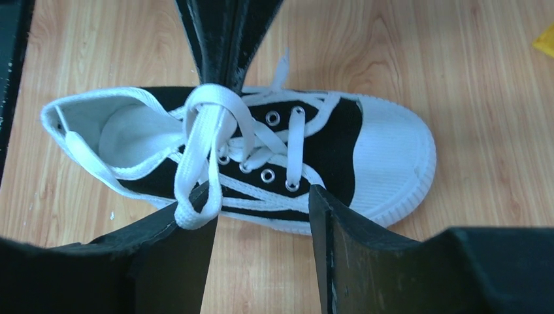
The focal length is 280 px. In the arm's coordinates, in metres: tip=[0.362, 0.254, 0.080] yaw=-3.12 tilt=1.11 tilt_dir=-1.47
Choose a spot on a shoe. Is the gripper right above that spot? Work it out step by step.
Shoe: pixel (270, 142)
Going straight down, the gripper lands at: (271, 193)
Offset right in the picture ≈ 0.002 m
Offset up in the picture ≈ 0.029 m
Picture right, in the arm's axes = (cos(yaw), sin(yaw)) = (cos(-3.12), sin(-3.12)) = (-1.000, -0.022)
Picture up, in the arm's axes = (-sin(yaw), cos(yaw)) = (0.022, -1.000)
Move = offset right * picture right + offset up * picture up = 0.002 * (-1.000, -0.022) + 0.029 * (0.022, -1.000) = (-0.001, -0.029) m
Goal = tip + move = (0.362, 0.254) + (-0.001, -0.029) = (0.361, 0.225) m
Length of the move = sqrt((-0.001)^2 + (-0.029)^2) = 0.029 m
Lined up (within 0.02 m)? 0.029 >= 0.02, so no
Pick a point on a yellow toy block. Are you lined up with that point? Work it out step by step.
Yellow toy block: pixel (539, 42)
Going straight down, the gripper lands at: (271, 193)
Offset right in the picture ≈ 0.181 m
Offset up in the picture ≈ 0.101 m
Picture right, in the arm's axes = (cos(yaw), sin(yaw)) = (cos(-3.12), sin(-3.12)) = (-1.000, -0.022)
Picture up, in the arm's axes = (-sin(yaw), cos(yaw)) = (0.022, -1.000)
Move = offset right * picture right + offset up * picture up = 0.181 * (-1.000, -0.022) + 0.101 * (0.022, -1.000) = (-0.179, -0.105) m
Goal = tip + move = (0.362, 0.254) + (-0.179, -0.105) = (0.183, 0.149) m
Length of the move = sqrt((-0.179)^2 + (-0.105)^2) = 0.208 m
Lined up (within 0.02 m)? 0.208 >= 0.02, so no
